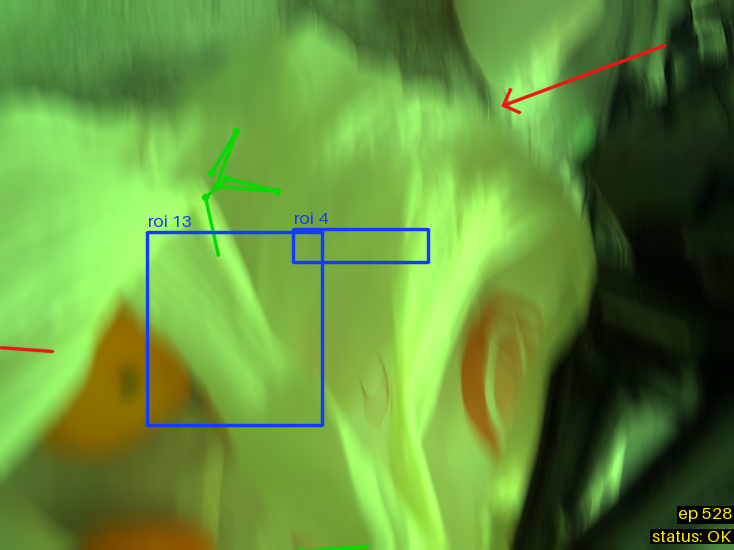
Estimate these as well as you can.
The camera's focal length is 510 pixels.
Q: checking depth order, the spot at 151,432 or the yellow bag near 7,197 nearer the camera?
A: yellow bag near 7,197
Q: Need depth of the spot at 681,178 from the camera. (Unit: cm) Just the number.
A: 10.0
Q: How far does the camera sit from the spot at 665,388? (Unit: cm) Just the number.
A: 11.6
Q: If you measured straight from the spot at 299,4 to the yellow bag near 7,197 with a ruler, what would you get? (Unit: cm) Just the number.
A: 32.3
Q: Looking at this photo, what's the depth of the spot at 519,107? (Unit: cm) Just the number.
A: 42.5
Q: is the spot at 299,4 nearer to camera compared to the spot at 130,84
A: Nope
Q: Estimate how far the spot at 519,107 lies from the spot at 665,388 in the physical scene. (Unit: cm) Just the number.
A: 35.2
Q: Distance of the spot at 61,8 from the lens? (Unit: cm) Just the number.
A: 32.5
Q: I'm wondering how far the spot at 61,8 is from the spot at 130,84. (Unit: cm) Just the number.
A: 4.8
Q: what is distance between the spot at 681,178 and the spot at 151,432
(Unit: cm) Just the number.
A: 26.9
